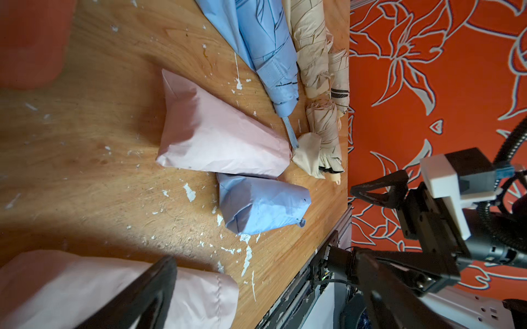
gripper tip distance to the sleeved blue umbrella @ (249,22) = 9.0 in
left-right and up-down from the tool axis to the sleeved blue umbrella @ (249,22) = left: 0.8 in, then up: 4.9 in
